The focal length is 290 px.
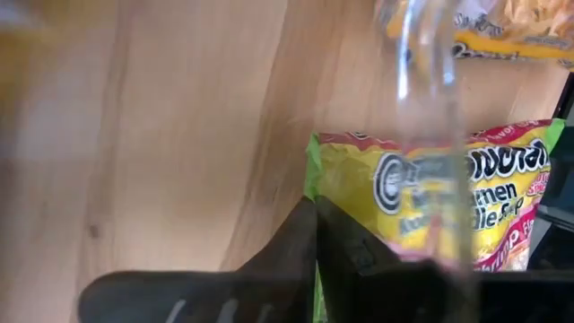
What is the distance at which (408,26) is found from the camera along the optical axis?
117mm

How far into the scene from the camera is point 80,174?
3.35 inches

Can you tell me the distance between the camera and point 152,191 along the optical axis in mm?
95

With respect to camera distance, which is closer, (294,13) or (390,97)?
(294,13)

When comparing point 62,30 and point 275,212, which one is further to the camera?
point 275,212

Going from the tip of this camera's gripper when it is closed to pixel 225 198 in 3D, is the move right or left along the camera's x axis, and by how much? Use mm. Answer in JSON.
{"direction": "left", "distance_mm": 33}

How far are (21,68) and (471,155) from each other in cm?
15.6

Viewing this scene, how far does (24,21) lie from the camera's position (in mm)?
72

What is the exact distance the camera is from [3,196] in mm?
79

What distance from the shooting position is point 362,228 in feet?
0.258

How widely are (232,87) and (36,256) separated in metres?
0.078

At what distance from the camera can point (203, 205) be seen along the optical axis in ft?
0.338

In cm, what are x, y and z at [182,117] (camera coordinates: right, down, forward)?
(-3.4, -1.5, 9.3)

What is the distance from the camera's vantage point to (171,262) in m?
0.104

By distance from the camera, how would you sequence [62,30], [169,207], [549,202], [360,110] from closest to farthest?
1. [62,30]
2. [169,207]
3. [360,110]
4. [549,202]

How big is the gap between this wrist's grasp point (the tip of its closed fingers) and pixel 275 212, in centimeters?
1.7

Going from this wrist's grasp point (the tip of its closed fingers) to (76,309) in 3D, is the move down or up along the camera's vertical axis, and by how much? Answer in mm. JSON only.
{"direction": "down", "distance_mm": 29}

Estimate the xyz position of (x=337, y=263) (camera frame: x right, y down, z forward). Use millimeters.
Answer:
(12, 25, 73)

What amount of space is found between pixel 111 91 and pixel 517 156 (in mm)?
161

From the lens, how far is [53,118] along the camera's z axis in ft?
0.259

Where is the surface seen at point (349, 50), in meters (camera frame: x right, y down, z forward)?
(0.023, -0.043, 0.110)

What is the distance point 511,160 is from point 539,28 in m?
0.054

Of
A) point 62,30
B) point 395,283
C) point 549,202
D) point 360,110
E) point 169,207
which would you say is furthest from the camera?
point 549,202

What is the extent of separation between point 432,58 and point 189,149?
0.354ft

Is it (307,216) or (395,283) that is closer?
(395,283)

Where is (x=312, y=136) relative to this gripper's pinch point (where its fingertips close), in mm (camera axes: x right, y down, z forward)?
(-1, -30, 4)

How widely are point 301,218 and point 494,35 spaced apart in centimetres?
9.2
